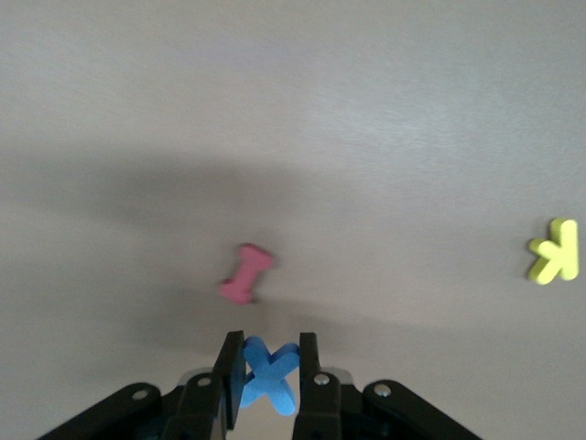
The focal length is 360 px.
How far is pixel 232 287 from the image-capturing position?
0.598 feet

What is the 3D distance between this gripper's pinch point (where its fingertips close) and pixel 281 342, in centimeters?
3.3

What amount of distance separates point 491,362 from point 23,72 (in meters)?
0.289

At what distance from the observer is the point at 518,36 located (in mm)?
170

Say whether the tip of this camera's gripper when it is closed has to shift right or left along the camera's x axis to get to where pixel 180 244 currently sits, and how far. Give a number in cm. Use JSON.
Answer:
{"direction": "left", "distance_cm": 4.9}

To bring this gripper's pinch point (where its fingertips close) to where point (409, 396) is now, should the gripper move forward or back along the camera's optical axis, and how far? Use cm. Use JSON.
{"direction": "back", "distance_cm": 5.8}

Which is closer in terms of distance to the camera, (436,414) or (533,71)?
(436,414)

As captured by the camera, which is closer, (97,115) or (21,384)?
(97,115)

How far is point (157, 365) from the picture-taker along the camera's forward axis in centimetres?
19.8

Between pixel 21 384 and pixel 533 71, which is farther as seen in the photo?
pixel 21 384

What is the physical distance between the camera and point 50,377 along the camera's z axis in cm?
19.9

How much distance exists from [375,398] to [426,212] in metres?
0.108

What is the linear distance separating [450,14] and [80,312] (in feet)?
0.801

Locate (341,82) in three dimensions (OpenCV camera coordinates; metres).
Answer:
(0.023, -0.068, 0.173)

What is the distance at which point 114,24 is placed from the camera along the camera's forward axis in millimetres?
168

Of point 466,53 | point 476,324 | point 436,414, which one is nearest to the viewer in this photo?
point 436,414

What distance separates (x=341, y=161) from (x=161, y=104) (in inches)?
3.68

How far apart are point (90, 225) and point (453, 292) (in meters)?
0.197

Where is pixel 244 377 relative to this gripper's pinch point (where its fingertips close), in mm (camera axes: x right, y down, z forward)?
(-11, 9, -9)

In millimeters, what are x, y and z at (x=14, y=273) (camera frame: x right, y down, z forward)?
(-150, 28, 188)

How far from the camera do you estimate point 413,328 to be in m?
0.195

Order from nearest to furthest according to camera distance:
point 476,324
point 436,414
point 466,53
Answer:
point 436,414 → point 466,53 → point 476,324

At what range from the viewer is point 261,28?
169mm

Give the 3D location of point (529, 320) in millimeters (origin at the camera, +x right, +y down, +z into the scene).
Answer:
(130, 55, 195)

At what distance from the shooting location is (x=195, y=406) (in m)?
0.101

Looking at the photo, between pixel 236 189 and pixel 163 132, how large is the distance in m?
0.046

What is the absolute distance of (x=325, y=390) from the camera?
4.36 inches
